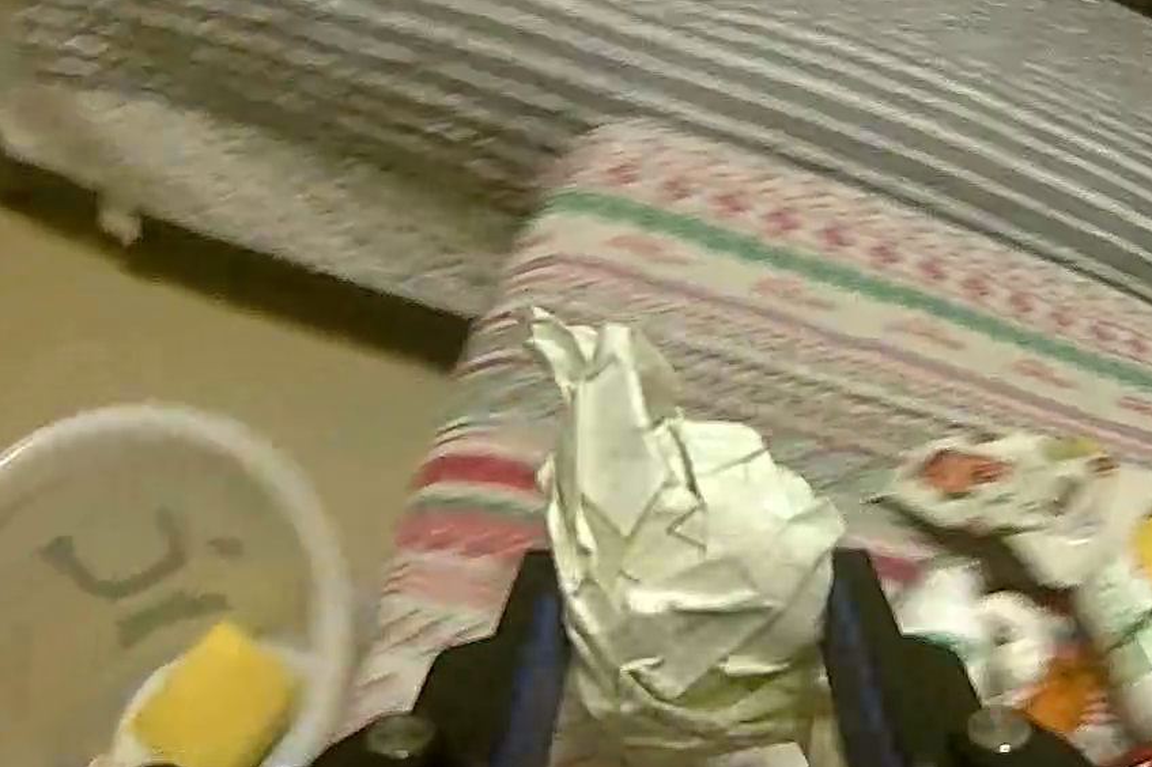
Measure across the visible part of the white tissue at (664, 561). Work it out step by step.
Physical size ~ 3.7 cm
Edges: (557, 569), (831, 551)
Apparent size = sqrt((831 - 557)**2 + (569 - 551)**2) = 275 px
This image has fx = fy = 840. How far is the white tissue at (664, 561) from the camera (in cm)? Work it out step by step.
Distance = focal length * physical size / apparent size = 840 * 3.7 / 275 = 11.3 cm
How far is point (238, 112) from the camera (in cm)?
51.5
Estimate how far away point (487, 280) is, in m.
0.599
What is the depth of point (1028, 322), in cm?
43.0
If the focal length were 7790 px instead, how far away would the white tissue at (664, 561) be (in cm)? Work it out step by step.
Distance = focal length * physical size / apparent size = 7790 * 3.7 / 275 = 104.8 cm
